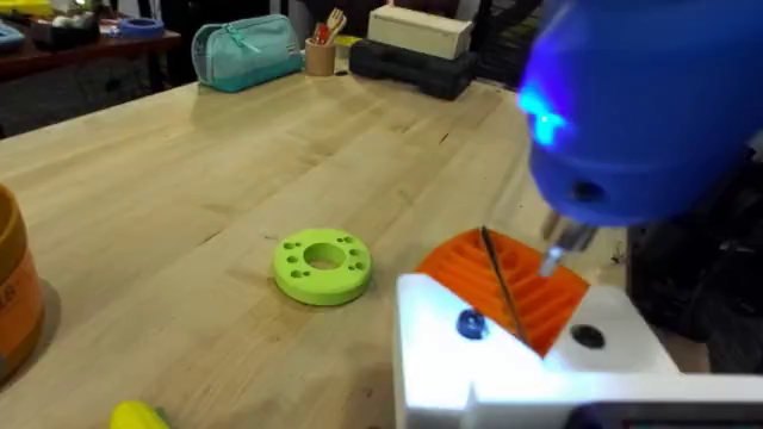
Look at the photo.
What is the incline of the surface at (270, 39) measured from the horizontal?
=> 47 deg.
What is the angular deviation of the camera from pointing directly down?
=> 55 deg.
